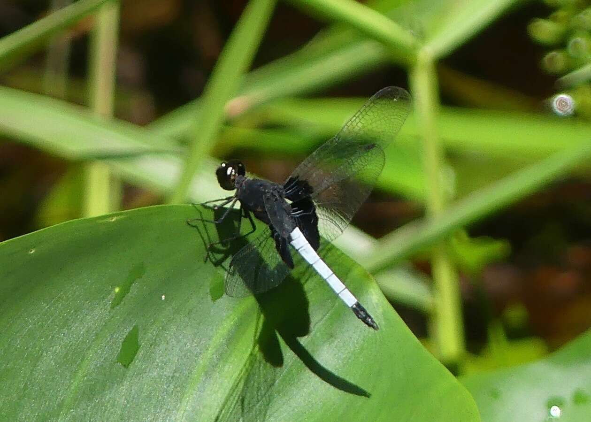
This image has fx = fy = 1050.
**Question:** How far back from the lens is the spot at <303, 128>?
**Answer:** 21.2cm

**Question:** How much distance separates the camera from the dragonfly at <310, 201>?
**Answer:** 14.3cm

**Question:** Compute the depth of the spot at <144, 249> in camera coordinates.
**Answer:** 11.5cm

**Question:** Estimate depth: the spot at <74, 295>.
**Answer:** 11.3cm

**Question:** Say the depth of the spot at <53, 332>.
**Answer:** 11.3cm

